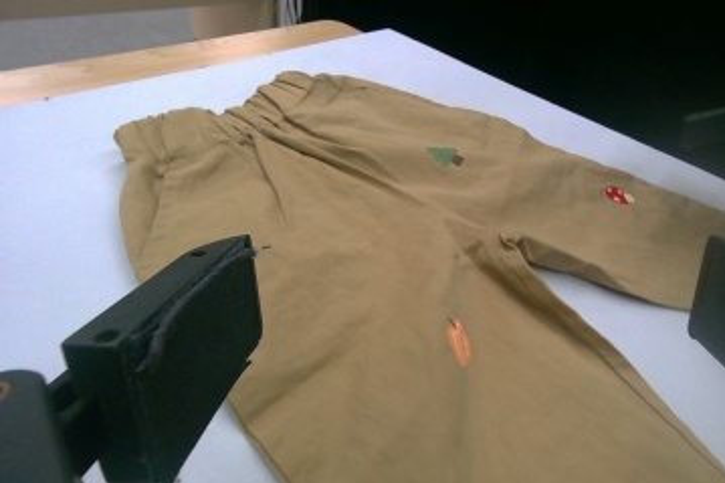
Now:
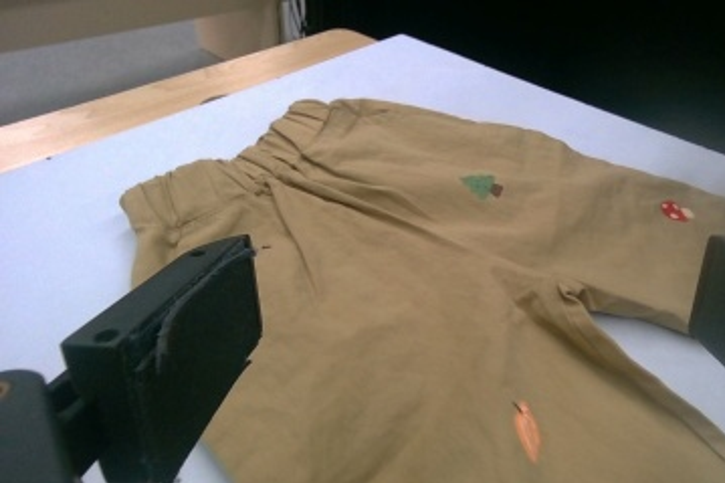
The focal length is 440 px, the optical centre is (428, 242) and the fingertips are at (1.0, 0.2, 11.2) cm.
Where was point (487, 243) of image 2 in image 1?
[444, 201]
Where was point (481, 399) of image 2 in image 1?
[421, 312]
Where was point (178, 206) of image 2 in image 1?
[168, 143]
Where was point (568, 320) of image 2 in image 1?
[506, 263]
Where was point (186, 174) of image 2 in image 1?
[177, 118]
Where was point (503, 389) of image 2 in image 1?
[441, 306]
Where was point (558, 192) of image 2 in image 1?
[513, 168]
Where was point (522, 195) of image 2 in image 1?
[480, 166]
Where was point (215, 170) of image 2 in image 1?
[203, 118]
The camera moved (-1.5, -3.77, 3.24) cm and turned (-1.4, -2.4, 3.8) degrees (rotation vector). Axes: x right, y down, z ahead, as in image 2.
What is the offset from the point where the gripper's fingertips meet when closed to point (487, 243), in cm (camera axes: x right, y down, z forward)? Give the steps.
Match in image 1: (444, 201)
Lens distortion: small
Corrected for the turn = (444, 201) rotated by (1.4, 2.4, -3.8) degrees = (459, 188)
Disparity in y = 188 - 243 = -55 px
Pixels from centre = 188 - 242 = -54 px
Depth = (focal length * move down - pixels from centre * move ahead) / disparity = (440 * (-3.77) - (-54) * 3.24) / (-55) = (-1658.8 - (-174.96)) / (-55) = -1483.84 / (-55) = 27.0 cm
Right of the camera = (x - centre x) * depth / focal length = (487 - 428) * 27.0 / 440 = 3.6 cm
Down from the camera = (y - centre y) * depth / focal length = (243 - 242) * 27.0 / 440 = 0.1 cm
From the fingertips = (right, down, depth) - fingertips = (3.6, 0.1, 27.0) - (1.0, 0.2, 11.2) = (2.6, -0.1, 15.8) cm
Is that point where the fingertips would close? no
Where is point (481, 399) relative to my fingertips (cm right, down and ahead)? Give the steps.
Match in image 1: (421, 312)
Lens distortion: small
Corrected for the turn = (421, 312) rotated by (1.4, 2.4, -3.8) degrees = (444, 301)
Disparity in y = 301 - 399 = -98 px
Pixels from centre = 301 - 242 = 59 px
Depth = (focal length * move down - pixels from centre * move ahead) / disparity = (440 * (-3.77) - 59 * 3.24) / (-98) = (-1658.8 - 191.16) / (-98) = -1849.96 / (-98) = 18.9 cm
Right of the camera = (x - centre x) * depth / focal length = (481 - 428) * 18.9 / 440 = 2.3 cm
Down from the camera = (y - centre y) * depth / focal length = (399 - 242) * 18.9 / 440 = 6.7 cm
From the fingertips = (right, down, depth) - fingertips = (2.3, 6.7, 18.9) - (1.0, 0.2, 11.2) = (1.3, 6.5, 7.7) cm
Is that point where the fingertips would close? no
